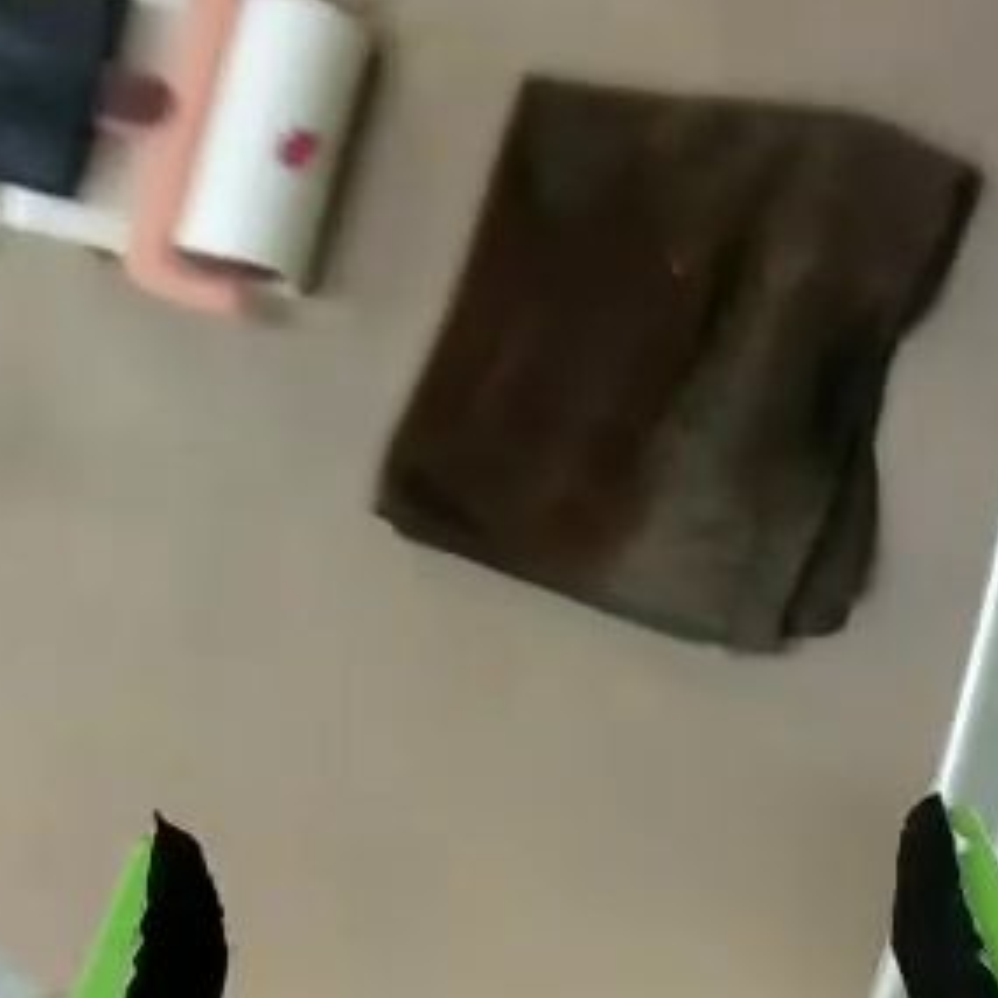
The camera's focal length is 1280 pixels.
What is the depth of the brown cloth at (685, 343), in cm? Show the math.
True size: about 16.0 cm
Edges: (598, 605), (764, 107)
Size in the image = sqrt((764 - 598)^2 + (605 - 107)^2) = 525 px
Depth = focal length * true size / size in the image = 1280 * 16.0 / 525 = 39.0 cm
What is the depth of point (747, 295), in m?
0.37
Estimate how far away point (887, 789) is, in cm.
33.8
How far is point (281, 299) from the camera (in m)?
0.49
